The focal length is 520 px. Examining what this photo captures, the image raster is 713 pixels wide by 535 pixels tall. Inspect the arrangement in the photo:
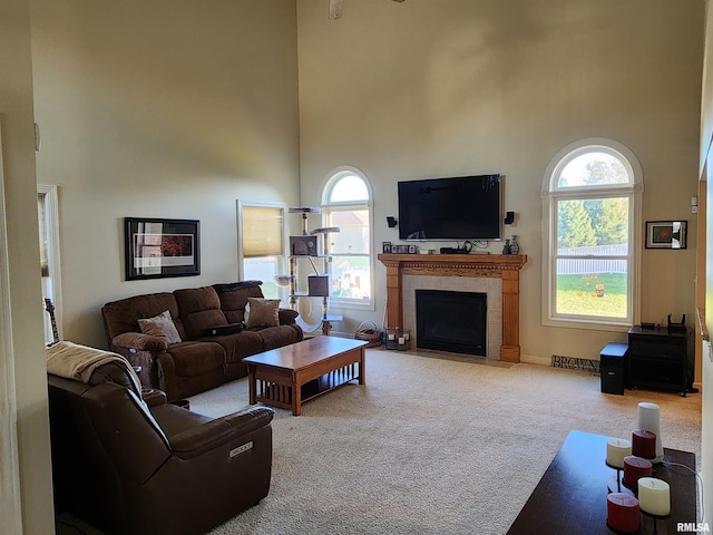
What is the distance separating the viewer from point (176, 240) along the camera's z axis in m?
6.26

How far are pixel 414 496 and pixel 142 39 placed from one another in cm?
557

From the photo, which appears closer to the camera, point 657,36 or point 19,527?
point 19,527

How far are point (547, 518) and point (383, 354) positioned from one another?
15.7ft

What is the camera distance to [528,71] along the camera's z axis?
617 cm

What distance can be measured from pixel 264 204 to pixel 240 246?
0.81 meters

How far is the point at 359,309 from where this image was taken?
7797 mm

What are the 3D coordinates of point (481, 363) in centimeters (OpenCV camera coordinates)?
(155, 119, 635)

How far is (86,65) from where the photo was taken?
17.4 feet

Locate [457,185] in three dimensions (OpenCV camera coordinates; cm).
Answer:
(132, -107, 672)

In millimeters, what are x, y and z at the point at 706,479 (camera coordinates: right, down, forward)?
(1432, 867, 2105)

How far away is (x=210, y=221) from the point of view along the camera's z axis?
673cm

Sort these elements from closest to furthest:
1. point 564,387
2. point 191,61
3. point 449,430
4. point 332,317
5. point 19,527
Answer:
point 19,527
point 449,430
point 564,387
point 191,61
point 332,317

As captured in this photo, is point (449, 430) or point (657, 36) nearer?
point (449, 430)

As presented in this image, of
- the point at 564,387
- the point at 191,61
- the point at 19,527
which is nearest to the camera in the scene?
the point at 19,527

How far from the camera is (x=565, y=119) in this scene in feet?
19.6

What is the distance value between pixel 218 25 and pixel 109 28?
1.60 m

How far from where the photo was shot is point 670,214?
5.42 meters

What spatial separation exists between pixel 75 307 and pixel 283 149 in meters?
3.86

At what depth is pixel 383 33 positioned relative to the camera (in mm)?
7289

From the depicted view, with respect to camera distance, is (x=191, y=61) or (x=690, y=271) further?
(x=191, y=61)

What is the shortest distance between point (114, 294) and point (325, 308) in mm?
2870

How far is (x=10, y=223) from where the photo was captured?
6.62 ft
